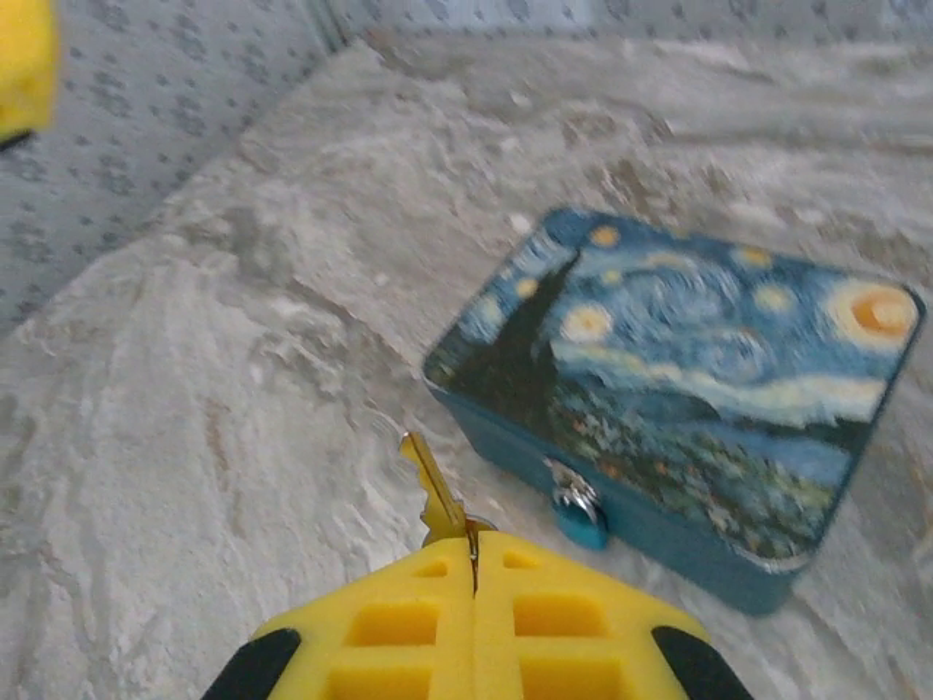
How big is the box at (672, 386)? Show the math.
True size ≈ 17.3 cm
Edges: (467, 303), (858, 462)
Apparent size = √((858 - 467)² + (462 - 303)²) = 422 px
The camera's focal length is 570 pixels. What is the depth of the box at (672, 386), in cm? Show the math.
Depth = focal length × true size / apparent size = 570 × 17.3 / 422 = 23.4 cm
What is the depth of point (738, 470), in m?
0.197
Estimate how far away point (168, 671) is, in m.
0.297
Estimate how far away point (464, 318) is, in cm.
28.1
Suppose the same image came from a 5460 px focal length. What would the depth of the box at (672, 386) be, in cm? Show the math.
Depth = focal length × true size / apparent size = 5460 × 17.3 / 422 = 223.8 cm
